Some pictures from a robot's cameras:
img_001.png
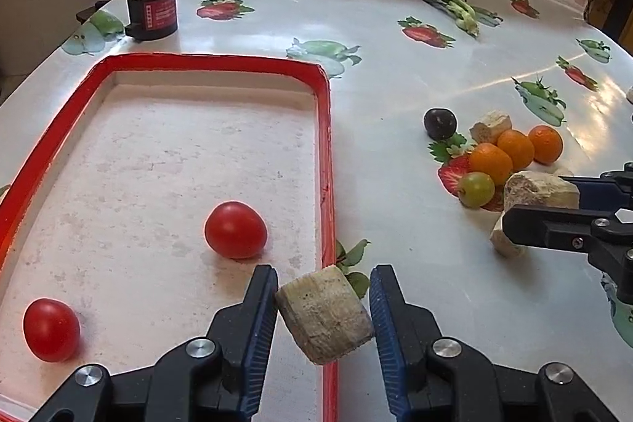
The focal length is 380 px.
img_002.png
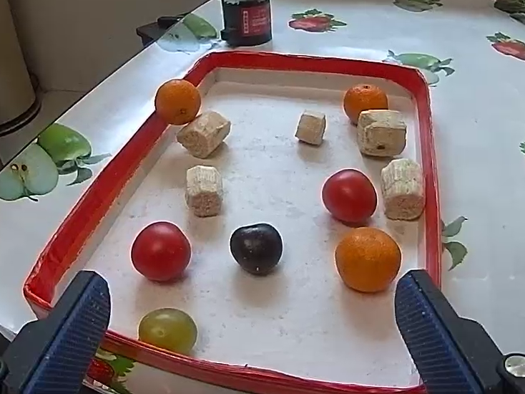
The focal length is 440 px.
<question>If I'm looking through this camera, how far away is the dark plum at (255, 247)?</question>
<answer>Around 23.2 centimetres</answer>
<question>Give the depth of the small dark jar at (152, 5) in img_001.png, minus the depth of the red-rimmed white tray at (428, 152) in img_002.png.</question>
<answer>7.1 centimetres</answer>
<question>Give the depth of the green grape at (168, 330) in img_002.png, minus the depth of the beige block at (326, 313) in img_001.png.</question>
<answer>8.9 centimetres</answer>
